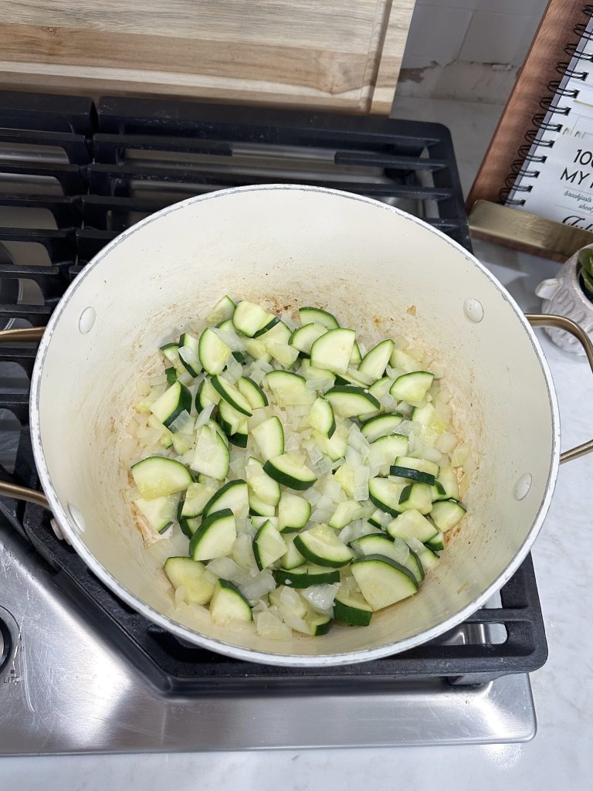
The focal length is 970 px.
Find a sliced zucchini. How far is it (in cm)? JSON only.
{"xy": [383, 581], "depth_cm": 53.8}
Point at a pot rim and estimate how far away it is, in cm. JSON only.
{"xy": [227, 646], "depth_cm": 45.6}
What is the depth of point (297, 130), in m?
0.681
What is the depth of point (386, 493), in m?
0.591
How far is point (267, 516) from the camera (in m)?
0.578
